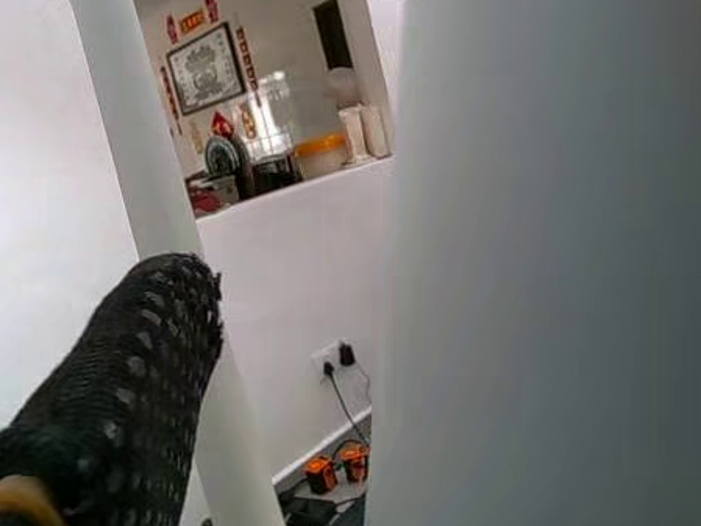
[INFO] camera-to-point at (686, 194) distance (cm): 8.0
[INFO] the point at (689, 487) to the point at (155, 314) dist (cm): 7.1
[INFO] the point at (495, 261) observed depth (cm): 8.7
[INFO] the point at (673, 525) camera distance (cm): 8.2
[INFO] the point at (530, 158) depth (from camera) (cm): 8.6
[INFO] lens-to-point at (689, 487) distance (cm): 8.1
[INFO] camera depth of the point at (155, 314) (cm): 8.2
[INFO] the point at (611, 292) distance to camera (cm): 8.2
